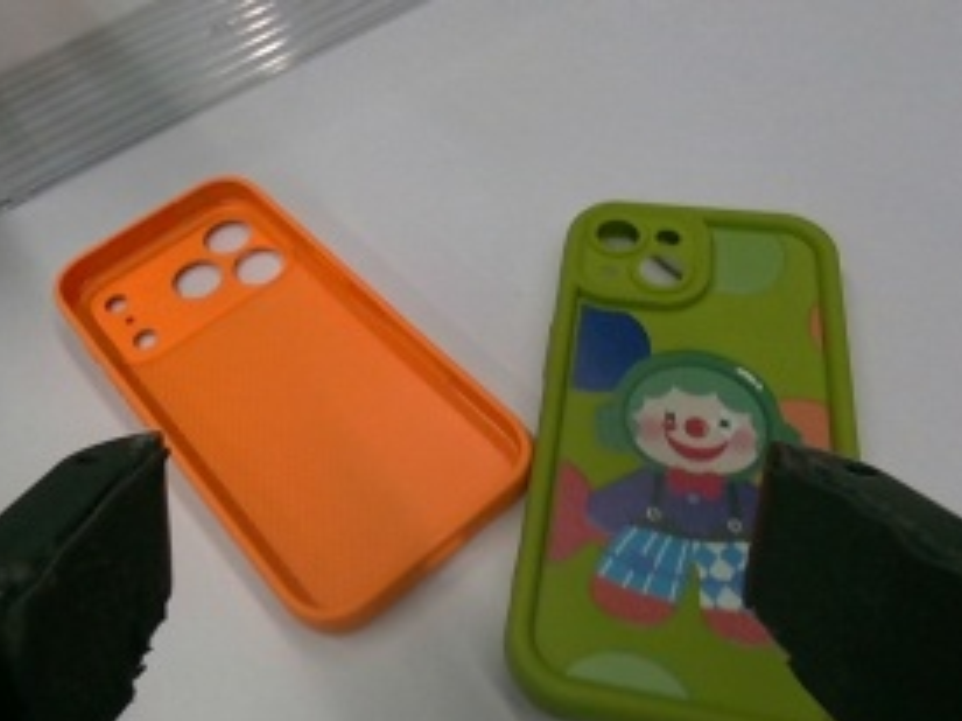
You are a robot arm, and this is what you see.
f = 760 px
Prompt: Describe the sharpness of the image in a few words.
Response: Slightly blurry and low-resolution

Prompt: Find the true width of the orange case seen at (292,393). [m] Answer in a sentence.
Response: My estimate is 0.074 m.

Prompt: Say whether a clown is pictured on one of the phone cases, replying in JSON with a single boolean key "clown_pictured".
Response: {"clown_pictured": true}

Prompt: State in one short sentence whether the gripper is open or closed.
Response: The gripper is open.

